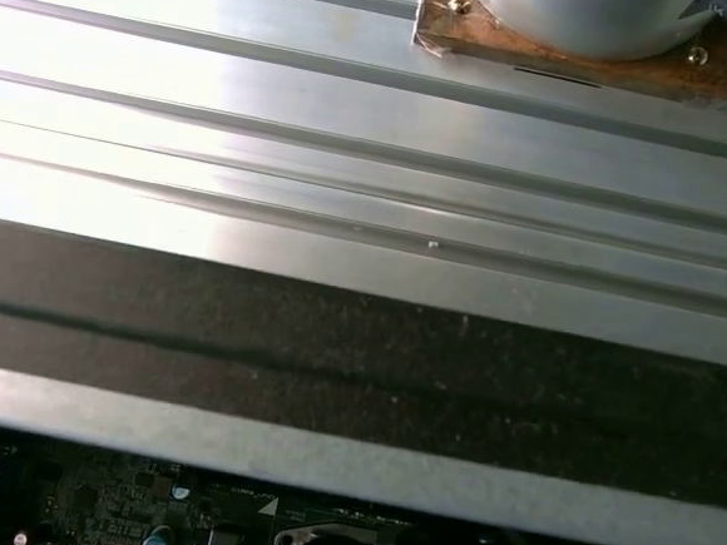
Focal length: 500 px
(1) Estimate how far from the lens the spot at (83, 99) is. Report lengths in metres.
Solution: 0.238
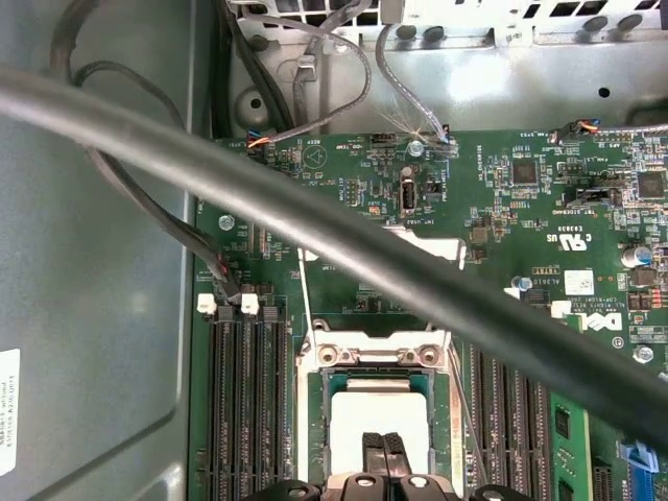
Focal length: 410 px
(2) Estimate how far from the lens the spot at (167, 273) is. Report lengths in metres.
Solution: 0.186
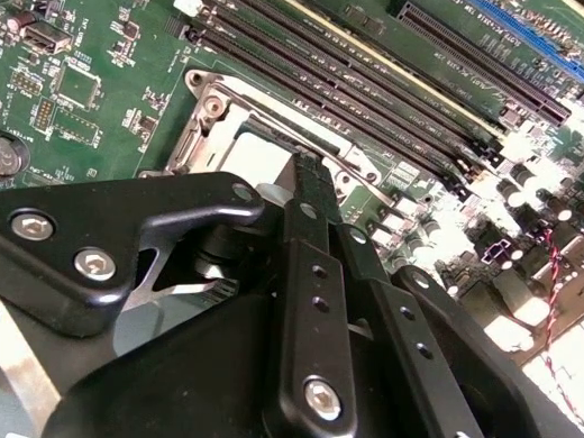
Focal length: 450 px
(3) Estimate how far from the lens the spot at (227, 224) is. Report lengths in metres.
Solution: 0.109
